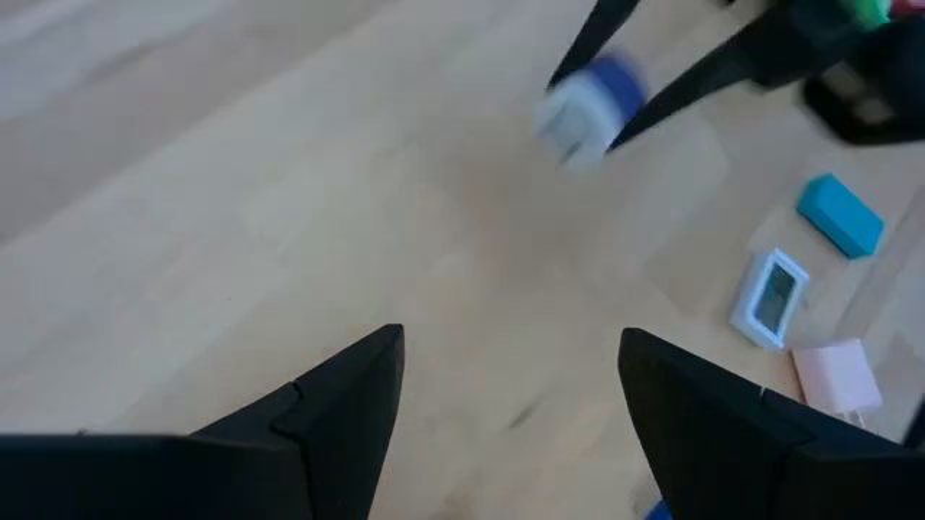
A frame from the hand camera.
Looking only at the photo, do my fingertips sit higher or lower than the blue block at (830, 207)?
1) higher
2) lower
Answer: 2) lower
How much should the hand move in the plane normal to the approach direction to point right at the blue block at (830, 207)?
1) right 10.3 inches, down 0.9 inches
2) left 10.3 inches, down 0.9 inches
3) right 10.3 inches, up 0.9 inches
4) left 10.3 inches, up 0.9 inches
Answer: 1) right 10.3 inches, down 0.9 inches
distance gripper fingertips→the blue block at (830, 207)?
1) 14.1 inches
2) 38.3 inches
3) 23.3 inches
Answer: 1) 14.1 inches
